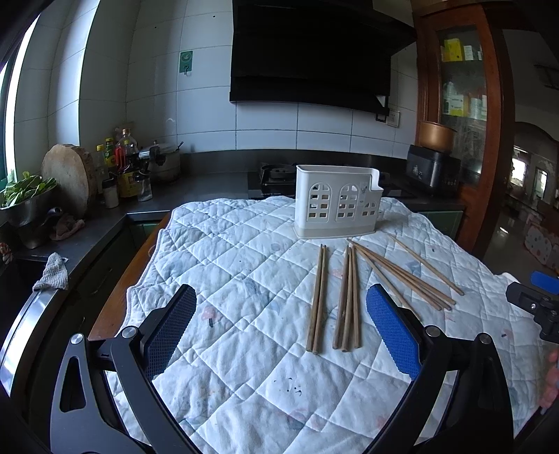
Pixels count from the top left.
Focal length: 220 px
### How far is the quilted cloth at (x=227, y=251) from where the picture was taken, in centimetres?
I'd say 39.9 cm.

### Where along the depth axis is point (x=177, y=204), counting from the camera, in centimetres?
That's 67.8 cm.

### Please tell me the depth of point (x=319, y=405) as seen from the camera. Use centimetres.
15.2 cm or so.

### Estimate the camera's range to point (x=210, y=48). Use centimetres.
Roughly 80.4 cm.

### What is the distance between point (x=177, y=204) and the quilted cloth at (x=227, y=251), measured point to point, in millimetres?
It comes to 397 mm.

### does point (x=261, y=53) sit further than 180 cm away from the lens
no

